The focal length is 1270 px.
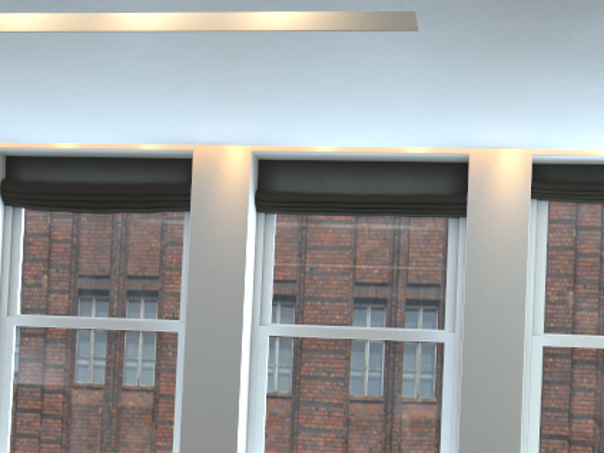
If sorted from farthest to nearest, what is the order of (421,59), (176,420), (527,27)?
(176,420), (421,59), (527,27)

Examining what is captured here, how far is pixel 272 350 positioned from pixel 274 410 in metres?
0.41

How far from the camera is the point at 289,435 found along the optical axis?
28.3ft

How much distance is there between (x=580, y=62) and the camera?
6037 millimetres

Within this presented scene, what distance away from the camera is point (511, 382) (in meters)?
8.16

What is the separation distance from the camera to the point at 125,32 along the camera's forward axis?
5.81 metres

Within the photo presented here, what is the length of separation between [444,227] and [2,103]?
122 inches

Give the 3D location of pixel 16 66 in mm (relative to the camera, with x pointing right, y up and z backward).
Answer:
(-1455, 812, -6505)

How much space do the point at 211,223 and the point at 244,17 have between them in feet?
9.80

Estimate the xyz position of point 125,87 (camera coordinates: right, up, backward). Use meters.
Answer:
(-0.95, 0.74, -6.88)

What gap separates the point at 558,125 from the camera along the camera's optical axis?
740cm

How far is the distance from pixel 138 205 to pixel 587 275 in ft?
10.2

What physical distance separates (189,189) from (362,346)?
162cm

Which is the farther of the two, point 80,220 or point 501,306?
point 80,220

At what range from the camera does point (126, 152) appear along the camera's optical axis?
8785 mm

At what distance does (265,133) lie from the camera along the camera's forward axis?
7.96m

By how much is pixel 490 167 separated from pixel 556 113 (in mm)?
1275

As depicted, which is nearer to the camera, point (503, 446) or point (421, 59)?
point (421, 59)

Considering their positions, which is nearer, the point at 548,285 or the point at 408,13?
the point at 408,13

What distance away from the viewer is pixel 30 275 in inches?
357

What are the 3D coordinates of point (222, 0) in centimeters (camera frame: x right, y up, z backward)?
(-33, 92, -529)

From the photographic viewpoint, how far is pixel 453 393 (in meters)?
8.52

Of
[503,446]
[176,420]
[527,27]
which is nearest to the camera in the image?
[527,27]
